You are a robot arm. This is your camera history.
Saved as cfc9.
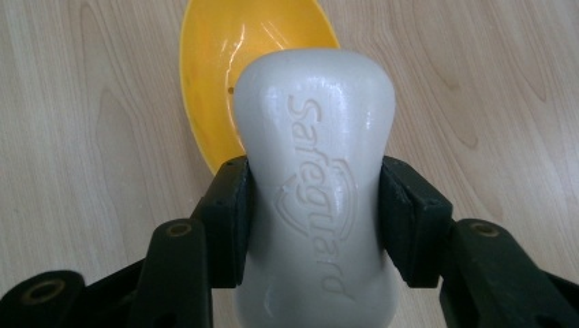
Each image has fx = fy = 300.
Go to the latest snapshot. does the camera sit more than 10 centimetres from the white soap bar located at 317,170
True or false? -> false
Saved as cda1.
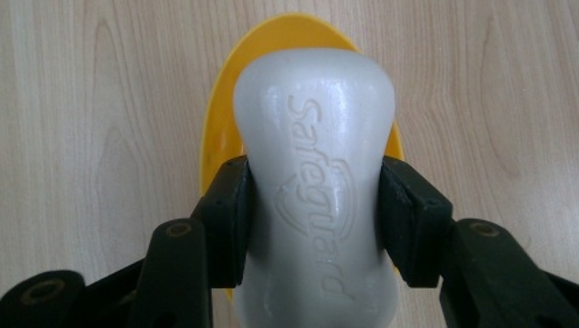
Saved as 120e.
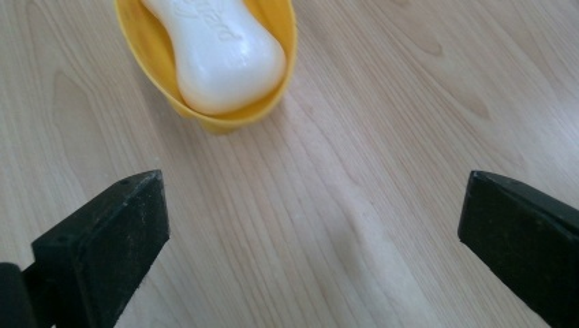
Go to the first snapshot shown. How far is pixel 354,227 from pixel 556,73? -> 23 centimetres
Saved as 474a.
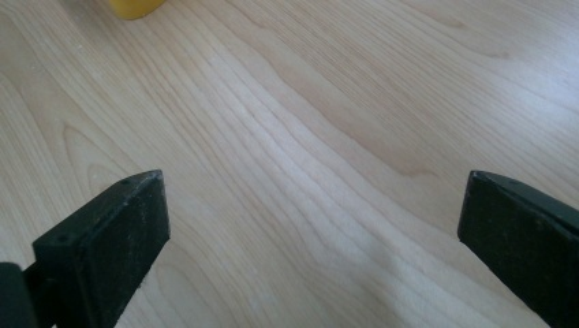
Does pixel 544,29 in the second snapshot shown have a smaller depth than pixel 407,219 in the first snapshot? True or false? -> false
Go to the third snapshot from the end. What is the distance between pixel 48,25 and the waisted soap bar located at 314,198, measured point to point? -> 18 centimetres
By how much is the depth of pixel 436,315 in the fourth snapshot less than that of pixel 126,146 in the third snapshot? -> 5 centimetres
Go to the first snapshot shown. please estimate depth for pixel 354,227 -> 8 centimetres
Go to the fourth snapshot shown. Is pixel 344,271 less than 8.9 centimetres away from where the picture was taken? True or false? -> false
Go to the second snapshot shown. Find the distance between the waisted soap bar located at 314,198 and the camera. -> 8 centimetres
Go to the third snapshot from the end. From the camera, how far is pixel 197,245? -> 6 centimetres
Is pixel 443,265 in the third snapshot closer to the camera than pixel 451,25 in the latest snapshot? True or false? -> true
